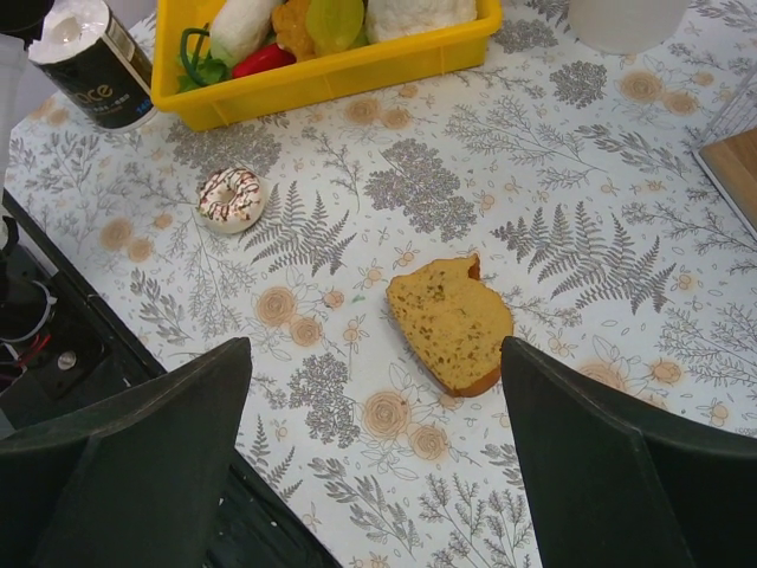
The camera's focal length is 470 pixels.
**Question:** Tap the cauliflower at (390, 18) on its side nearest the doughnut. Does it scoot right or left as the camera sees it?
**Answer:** Right

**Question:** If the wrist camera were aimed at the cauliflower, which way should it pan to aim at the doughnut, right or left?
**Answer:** Left

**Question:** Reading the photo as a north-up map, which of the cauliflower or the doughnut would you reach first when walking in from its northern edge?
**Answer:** The cauliflower

